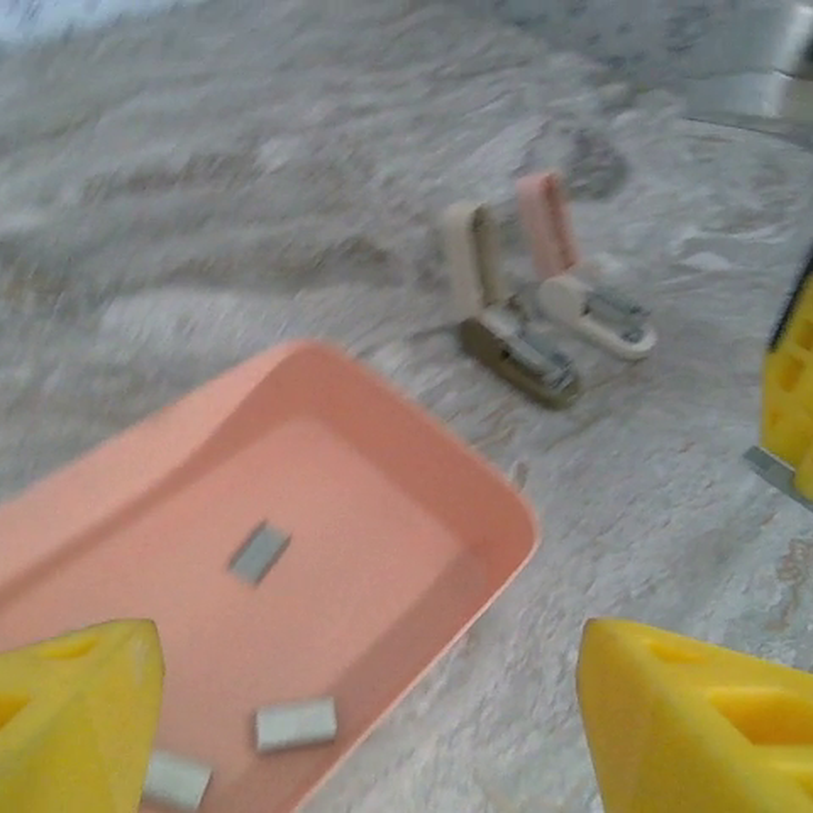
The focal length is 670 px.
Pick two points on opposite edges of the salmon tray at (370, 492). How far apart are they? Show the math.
True span ≈ 13.5 cm
Edge pixels: (78, 459), (368, 732)
Span in the image = √((368 − 78)² + (732 − 459)²) = 398 px
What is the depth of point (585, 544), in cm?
28.0
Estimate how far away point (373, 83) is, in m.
0.546
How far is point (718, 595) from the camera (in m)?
0.270
